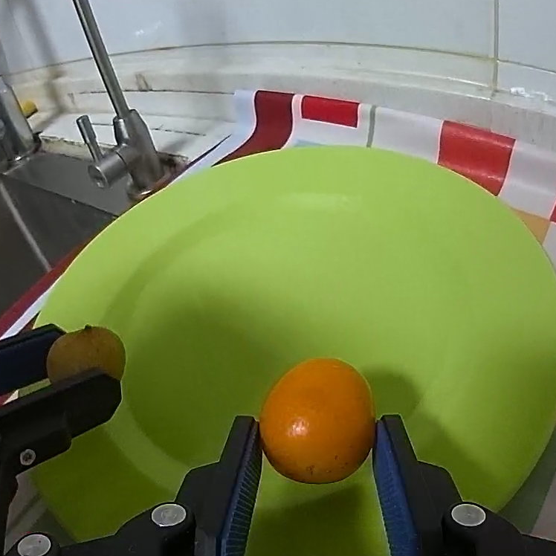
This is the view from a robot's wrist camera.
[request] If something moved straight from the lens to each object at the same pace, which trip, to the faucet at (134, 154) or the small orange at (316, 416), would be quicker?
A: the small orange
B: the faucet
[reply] A: the small orange
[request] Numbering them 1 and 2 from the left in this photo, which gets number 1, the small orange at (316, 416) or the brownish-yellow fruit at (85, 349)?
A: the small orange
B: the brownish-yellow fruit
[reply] B: the brownish-yellow fruit
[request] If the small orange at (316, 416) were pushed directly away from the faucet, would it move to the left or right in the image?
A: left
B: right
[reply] B: right
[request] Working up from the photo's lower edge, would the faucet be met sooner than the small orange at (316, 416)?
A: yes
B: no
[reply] B: no
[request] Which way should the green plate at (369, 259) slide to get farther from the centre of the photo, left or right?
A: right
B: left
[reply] A: right
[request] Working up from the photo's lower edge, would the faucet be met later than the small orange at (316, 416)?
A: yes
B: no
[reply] A: yes
